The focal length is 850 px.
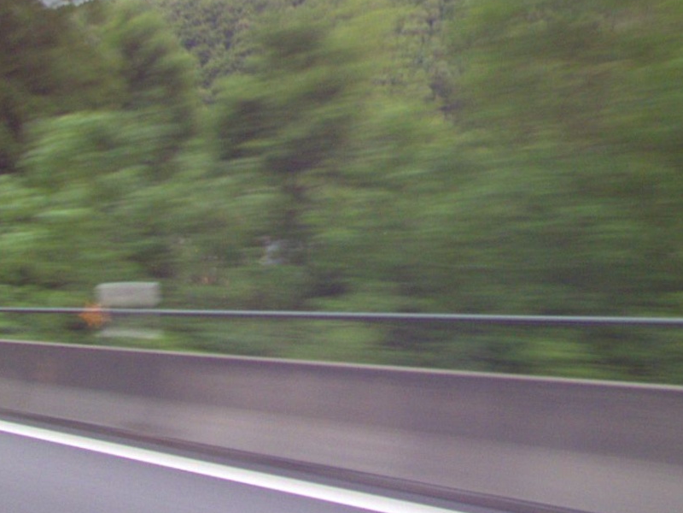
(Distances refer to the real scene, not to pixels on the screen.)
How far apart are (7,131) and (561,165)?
18.6 m

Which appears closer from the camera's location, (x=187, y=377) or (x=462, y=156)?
(x=187, y=377)

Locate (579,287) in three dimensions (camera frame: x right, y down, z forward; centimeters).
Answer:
(468, 61, 1686)

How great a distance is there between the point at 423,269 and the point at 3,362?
13286mm

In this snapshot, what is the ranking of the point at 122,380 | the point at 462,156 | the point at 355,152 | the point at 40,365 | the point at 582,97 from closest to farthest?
the point at 122,380 < the point at 40,365 < the point at 582,97 < the point at 462,156 < the point at 355,152

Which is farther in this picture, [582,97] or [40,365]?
[582,97]

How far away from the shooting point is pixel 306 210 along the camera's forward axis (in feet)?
72.5

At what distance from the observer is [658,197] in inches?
821

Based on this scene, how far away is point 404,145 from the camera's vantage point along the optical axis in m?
20.5

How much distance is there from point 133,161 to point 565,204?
27.5ft

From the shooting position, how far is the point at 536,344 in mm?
16600

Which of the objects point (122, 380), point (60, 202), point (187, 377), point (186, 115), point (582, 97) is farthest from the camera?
point (186, 115)

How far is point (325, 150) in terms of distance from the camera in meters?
20.8

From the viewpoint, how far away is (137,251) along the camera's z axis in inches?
676

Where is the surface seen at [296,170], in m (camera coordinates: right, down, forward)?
(-1.10, -2.02, 20.82)

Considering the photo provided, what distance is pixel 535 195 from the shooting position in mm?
16073

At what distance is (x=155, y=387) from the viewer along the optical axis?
26.8 ft

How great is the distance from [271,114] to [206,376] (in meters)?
14.2

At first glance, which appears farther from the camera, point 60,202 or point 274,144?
point 274,144

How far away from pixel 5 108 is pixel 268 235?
37.4ft

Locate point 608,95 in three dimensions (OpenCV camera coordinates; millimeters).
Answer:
(5108, -2996, 16505)

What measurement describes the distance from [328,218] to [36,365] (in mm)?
14830

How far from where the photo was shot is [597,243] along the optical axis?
19.7 metres
